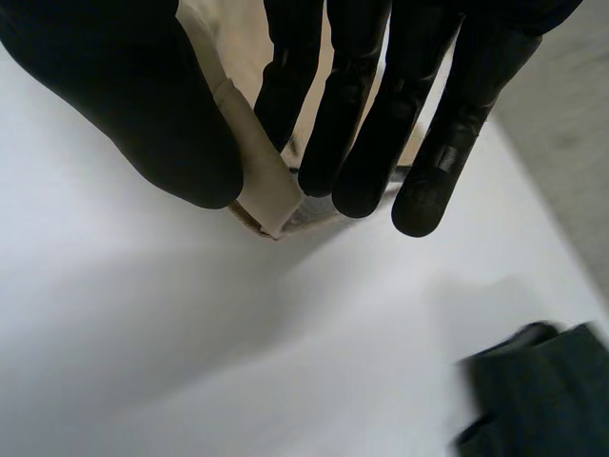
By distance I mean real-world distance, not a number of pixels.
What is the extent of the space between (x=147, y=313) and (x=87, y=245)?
2.05 inches

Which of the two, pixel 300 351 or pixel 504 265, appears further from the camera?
pixel 504 265

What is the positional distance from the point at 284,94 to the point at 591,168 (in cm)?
60.7

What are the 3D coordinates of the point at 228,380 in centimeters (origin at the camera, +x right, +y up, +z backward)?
(-4.3, -9.2, -22.1)

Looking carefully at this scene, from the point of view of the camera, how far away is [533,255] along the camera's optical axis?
1.645ft

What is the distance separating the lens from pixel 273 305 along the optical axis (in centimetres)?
25.9

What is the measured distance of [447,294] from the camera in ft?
1.195

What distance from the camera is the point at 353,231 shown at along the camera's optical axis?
33.1cm

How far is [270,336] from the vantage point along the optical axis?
24.8cm

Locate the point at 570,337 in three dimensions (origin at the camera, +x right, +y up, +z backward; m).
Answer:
(0.243, -0.101, -0.335)

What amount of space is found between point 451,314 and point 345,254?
127mm

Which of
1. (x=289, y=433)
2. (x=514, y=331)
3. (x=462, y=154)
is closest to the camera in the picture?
(x=462, y=154)

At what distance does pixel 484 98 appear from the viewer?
113mm

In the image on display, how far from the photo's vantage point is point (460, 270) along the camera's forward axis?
15.42 inches

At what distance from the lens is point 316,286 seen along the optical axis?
0.285 m

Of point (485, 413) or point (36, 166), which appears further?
point (485, 413)

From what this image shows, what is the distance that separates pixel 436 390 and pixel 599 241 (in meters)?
0.442

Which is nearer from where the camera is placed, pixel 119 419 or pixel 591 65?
pixel 119 419

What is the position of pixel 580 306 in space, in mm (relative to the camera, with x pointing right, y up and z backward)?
(390, -113, -518)

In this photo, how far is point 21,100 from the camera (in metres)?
0.227

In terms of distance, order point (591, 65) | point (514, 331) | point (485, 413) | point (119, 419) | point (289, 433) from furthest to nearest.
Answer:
point (591, 65)
point (514, 331)
point (485, 413)
point (289, 433)
point (119, 419)

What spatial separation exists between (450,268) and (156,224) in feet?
0.947

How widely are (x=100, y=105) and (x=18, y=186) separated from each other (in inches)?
7.15
